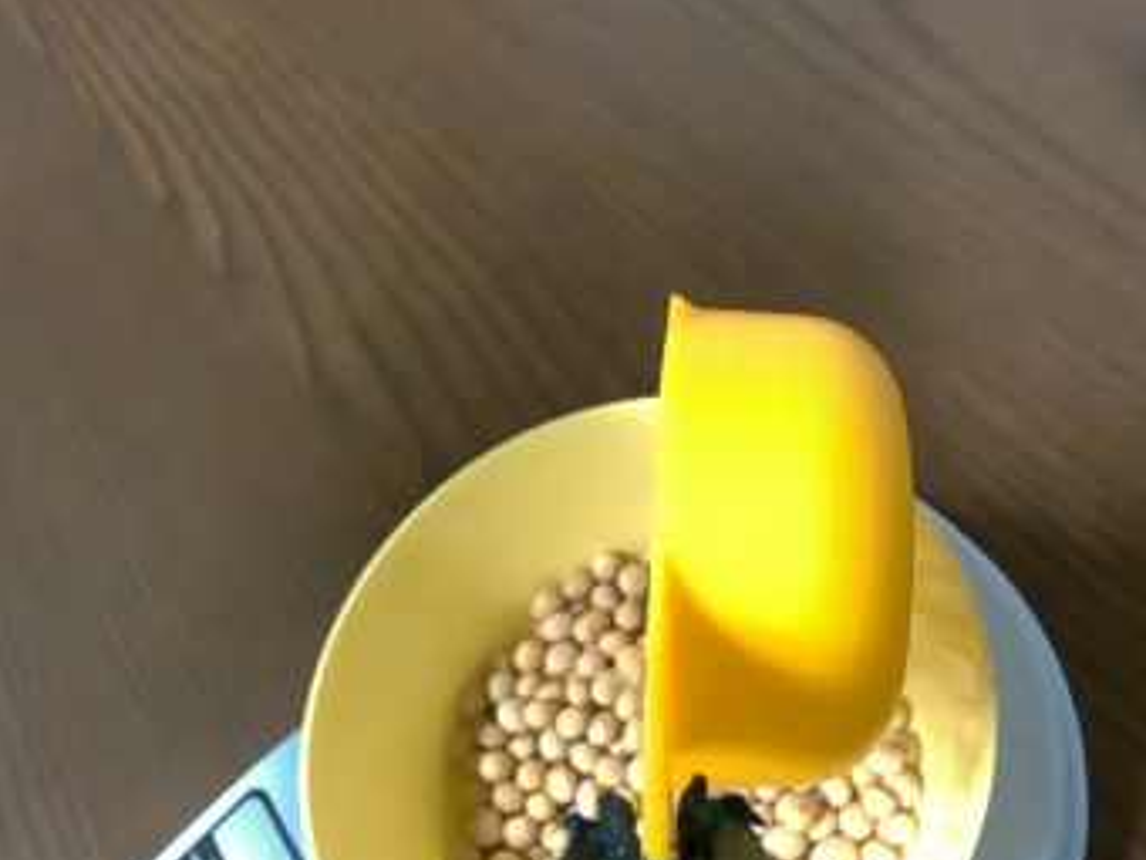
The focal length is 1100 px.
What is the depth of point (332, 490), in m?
0.333
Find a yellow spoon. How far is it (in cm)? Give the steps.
Location: (783, 504)
Edges: (770, 783), (795, 318)
Size in the image = √((795 - 770)² + (783 - 318)²) = 466 px
Physical size ≈ 4.9 cm
Depth = focal length × physical size / size in the image = 1100 × 4.9 / 466 = 11.6 cm
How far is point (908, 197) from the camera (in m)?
0.324
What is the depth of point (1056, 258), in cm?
29.9
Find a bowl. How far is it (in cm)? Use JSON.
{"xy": [544, 504], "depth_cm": 22.2}
